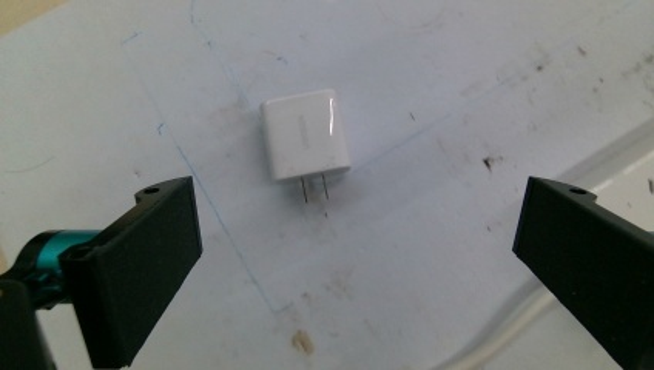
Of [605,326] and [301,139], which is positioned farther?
[301,139]

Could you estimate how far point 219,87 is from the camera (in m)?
0.23

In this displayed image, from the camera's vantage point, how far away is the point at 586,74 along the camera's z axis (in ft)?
0.74

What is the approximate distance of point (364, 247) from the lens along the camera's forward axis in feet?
0.69

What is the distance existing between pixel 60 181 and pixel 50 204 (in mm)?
16

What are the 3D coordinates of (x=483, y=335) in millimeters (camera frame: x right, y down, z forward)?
(96, 92, 202)

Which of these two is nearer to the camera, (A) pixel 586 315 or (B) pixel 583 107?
(A) pixel 586 315

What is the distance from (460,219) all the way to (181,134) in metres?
0.19

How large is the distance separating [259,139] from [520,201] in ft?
0.57

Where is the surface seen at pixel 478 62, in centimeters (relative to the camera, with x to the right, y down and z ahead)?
(10.5, -8.4, 22.8)

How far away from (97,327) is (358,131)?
183 millimetres

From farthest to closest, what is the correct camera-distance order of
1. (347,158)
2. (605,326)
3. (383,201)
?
(383,201) > (347,158) > (605,326)

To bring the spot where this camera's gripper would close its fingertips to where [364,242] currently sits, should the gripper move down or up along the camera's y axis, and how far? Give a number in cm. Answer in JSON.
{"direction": "down", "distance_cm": 3.0}

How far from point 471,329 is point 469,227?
0.06m

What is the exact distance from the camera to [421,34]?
0.23 m

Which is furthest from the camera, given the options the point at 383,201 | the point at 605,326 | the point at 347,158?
the point at 383,201

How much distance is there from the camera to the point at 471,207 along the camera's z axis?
0.700ft

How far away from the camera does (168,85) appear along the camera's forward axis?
0.23 m

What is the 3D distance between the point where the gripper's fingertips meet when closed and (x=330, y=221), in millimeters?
102

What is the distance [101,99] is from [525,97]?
0.29 m

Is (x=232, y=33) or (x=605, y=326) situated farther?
(x=232, y=33)

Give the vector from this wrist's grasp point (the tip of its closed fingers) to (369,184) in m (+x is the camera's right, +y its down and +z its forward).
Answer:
(0.018, -0.007, 0.103)

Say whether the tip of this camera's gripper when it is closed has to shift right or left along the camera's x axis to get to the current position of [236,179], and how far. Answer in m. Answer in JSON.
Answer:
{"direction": "left", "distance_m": 0.068}

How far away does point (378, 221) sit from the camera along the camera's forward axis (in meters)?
0.21

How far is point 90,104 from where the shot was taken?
0.23 meters

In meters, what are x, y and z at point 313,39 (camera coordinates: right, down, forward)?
(-0.008, -0.100, 0.231)

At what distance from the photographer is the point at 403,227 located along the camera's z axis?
212 millimetres
